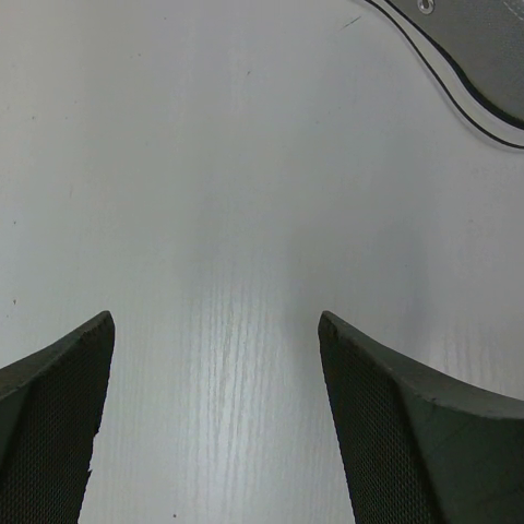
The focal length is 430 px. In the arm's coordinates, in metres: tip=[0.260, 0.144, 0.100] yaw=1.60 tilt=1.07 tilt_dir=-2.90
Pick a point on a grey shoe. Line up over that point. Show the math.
Grey shoe: pixel (460, 33)
Going straight down, the gripper lands at: (277, 326)
Error right in the image ≈ 0.098 m
Error up in the image ≈ 0.132 m
Image right, in the arm's axes = (cos(yaw), sin(yaw)) = (cos(1.60), sin(1.60)) = (-0.029, 1.000)
Image up, in the arm's axes = (-sin(yaw), cos(yaw)) = (-1.000, -0.029)
Move = error right × image right + error up × image up = 0.098 × (-0.029, 1.000) + 0.132 × (-1.000, -0.029) = (-0.135, 0.094) m
New position = tip + move = (0.260, 0.144) + (-0.135, 0.094) = (0.125, 0.238) m
Distance to move = √((-0.135)² + 0.094²) = 0.165 m
Already lined up (within 0.02 m)? 0.165 ≥ 0.02, so no
